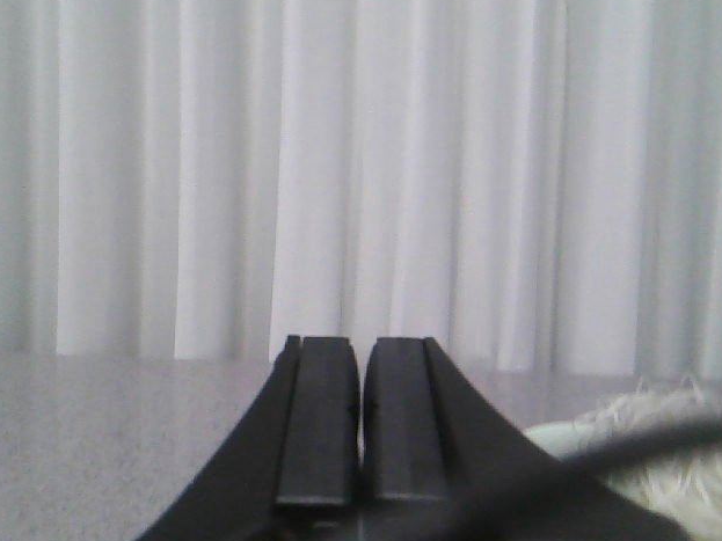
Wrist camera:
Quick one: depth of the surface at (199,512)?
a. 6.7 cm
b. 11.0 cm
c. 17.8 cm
a. 6.7 cm
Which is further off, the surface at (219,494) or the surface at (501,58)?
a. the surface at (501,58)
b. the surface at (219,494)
a. the surface at (501,58)
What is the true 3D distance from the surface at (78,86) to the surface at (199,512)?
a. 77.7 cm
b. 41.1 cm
a. 77.7 cm
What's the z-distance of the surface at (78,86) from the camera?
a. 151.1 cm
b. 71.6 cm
b. 71.6 cm
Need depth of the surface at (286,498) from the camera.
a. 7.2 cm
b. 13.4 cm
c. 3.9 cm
a. 7.2 cm
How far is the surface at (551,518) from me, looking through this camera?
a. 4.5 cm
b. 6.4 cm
b. 6.4 cm
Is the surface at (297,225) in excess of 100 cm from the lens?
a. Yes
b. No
b. No
